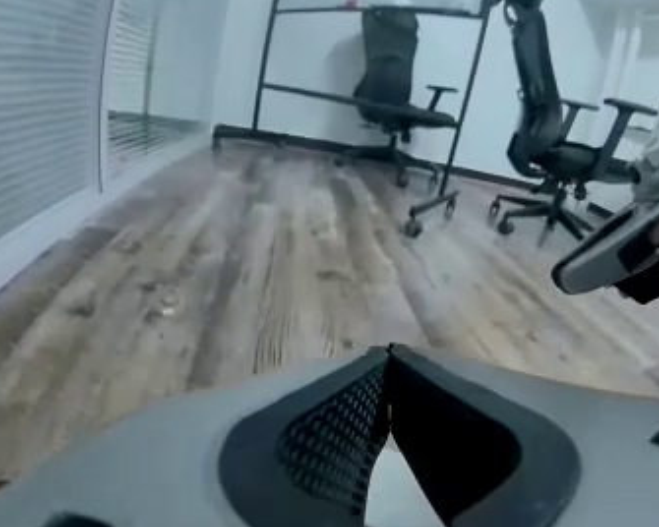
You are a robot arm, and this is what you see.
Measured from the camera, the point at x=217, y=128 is 1.719 m away.
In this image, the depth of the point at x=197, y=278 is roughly 0.588 m.
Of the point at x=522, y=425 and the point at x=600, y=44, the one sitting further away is the point at x=600, y=44.
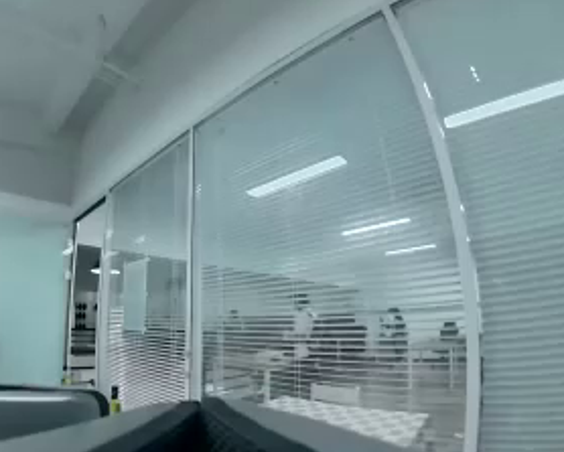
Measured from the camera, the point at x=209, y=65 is 1.542 m away.
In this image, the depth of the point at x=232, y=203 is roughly 1.257 m.
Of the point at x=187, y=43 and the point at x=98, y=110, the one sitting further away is the point at x=98, y=110.
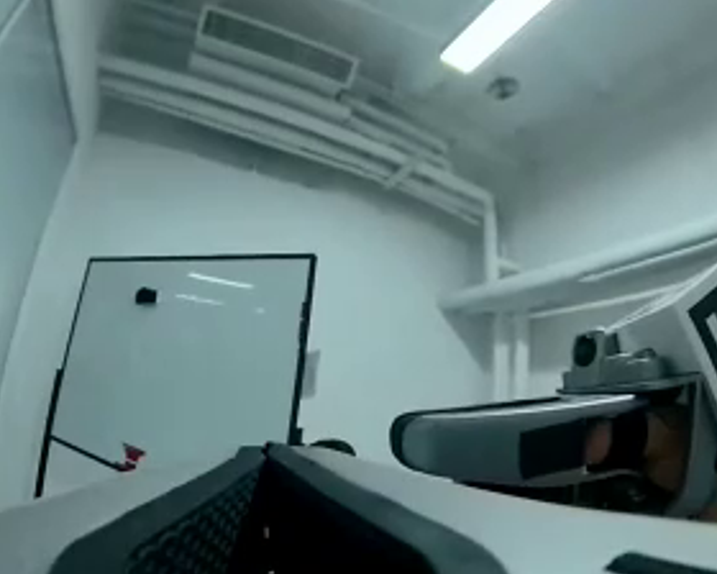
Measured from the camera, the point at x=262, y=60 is 1.737 m away.
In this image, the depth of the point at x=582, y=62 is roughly 2.115 m.
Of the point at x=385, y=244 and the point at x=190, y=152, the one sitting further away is the point at x=385, y=244.
